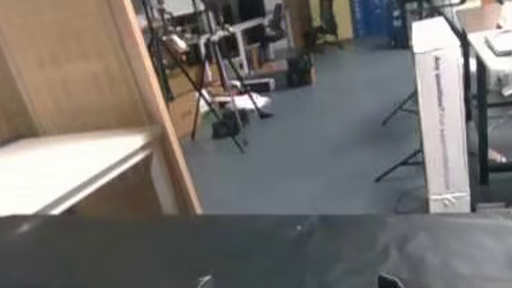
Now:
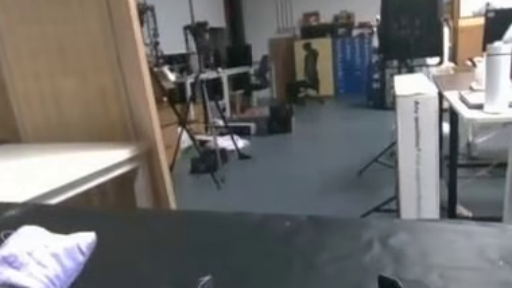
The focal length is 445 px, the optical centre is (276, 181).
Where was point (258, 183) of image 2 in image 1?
[281, 143]
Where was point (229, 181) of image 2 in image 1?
[251, 143]
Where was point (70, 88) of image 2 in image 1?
[77, 74]
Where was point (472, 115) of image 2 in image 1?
[499, 65]
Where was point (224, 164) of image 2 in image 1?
[245, 126]
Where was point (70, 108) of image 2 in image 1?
[80, 95]
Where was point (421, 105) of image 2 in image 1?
[441, 61]
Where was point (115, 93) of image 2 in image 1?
[122, 75]
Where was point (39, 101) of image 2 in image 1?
[49, 91]
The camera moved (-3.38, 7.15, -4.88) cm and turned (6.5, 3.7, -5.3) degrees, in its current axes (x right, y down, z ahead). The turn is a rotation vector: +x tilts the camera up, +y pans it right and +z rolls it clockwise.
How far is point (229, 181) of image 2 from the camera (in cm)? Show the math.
In image 1: (251, 143)
Lens distortion: small
Corrected for the turn = (251, 143) rotated by (-6.5, -3.7, 5.3) degrees = (223, 190)
Parallax in y = 190 − 181 = 9 px, too small to triangulate
Depth ≈ 377.8 cm
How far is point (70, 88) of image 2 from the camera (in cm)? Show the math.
In image 1: (77, 74)
Lens distortion: small
Corrected for the turn = (77, 74) rotated by (-6.5, -3.7, 5.3) degrees = (55, 104)
Parallax in y = 104 − 88 = 16 px
Pixels from centre = 104 − 181 = -77 px
Depth = (focal length × move down − pixels from centre × move ahead) ÷ parallax = (445 × 7.15 − (-77) × (-4.88)) ÷ 16 = (3181.75 − 375.76) ÷ 16 = 2805.99 ÷ 16 = 175.4 cm
